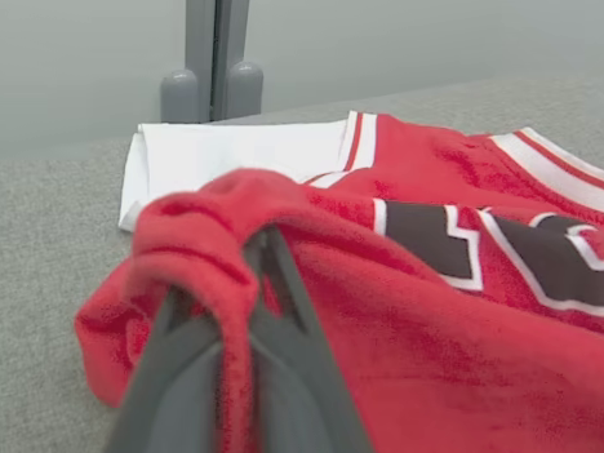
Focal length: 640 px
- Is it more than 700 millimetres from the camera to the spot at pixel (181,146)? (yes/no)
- No.
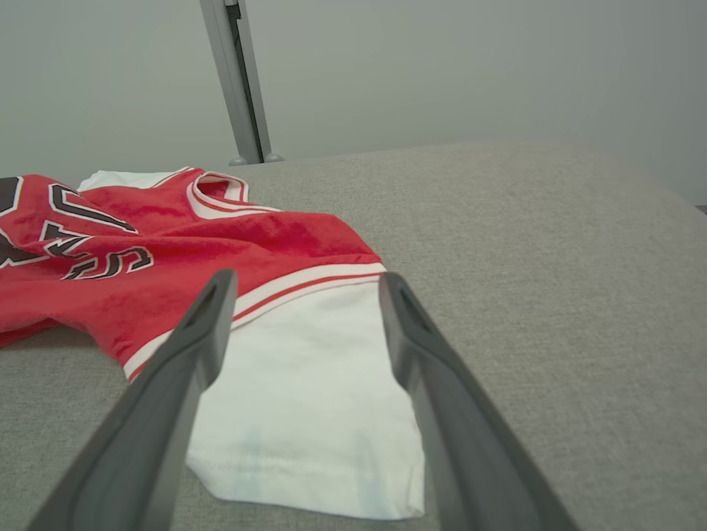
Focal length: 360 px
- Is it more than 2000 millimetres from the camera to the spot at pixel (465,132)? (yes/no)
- No.
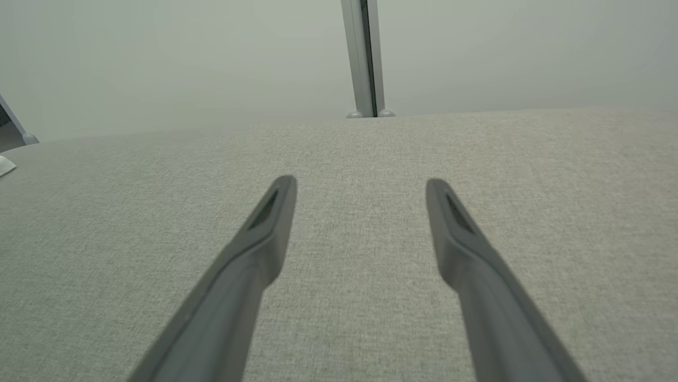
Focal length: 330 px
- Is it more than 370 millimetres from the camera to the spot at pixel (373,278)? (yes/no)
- No.
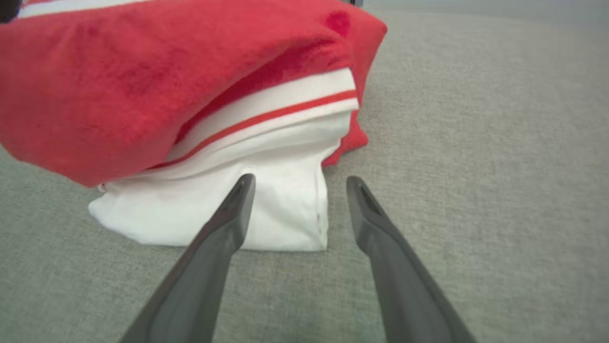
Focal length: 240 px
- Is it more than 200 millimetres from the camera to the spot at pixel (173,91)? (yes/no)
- No.
